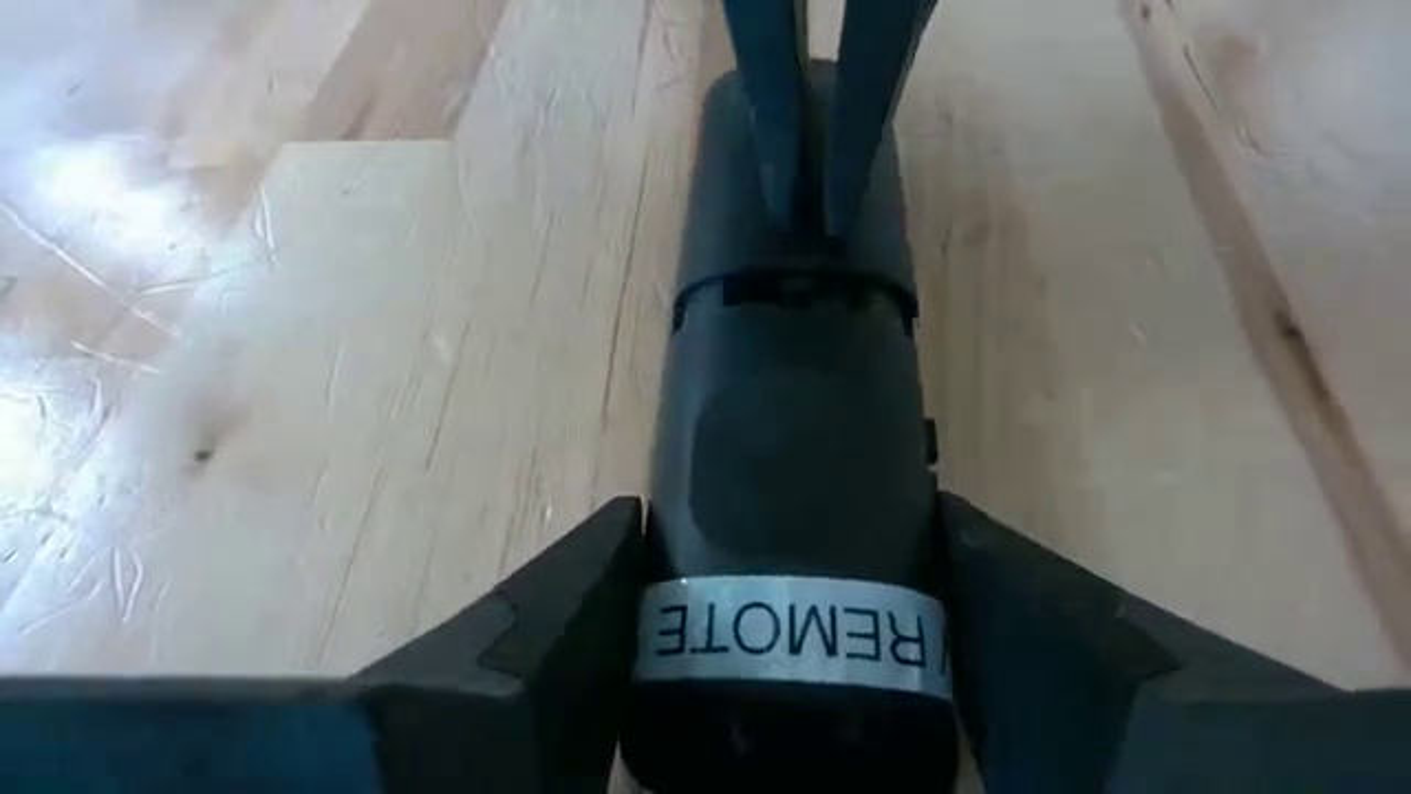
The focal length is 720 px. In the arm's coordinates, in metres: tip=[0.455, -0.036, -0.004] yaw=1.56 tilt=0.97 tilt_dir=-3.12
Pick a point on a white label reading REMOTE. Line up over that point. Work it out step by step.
White label reading REMOTE: pixel (790, 638)
Going straight down, the gripper lands at: (776, 527)
Error right in the picture ≈ 0.000 m
Error up in the picture ≈ -0.023 m
Picture right, in the arm's axes = (cos(yaw), sin(yaw)) = (cos(1.56), sin(1.56)) = (0.011, 1.000)
Picture up, in the arm's axes = (-sin(yaw), cos(yaw)) = (-1.000, 0.011)
Move = error right × picture right + error up × picture up = 0.000 × (0.011, 1.000) + (-0.023) × (-1.000, 0.011) = (0.023, 0.000) m
New position = tip + move = (0.455, -0.036) + (0.023, 0.000) = (0.478, -0.036) m
Length of the move = √(0.023² + 0.000²) = 0.023 m
Lined up already (within 0.02 m)? 0.023 ≥ 0.02, so no
